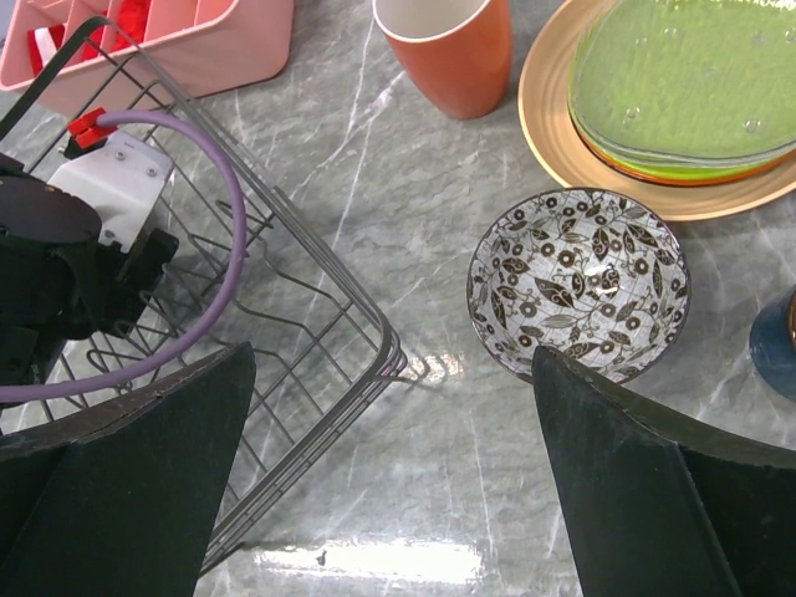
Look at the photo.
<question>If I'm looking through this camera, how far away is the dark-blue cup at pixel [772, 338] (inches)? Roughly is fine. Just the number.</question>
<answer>9</answer>
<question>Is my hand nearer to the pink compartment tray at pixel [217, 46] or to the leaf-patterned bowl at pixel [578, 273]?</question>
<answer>leaf-patterned bowl</answer>
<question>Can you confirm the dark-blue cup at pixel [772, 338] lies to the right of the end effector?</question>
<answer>yes</answer>
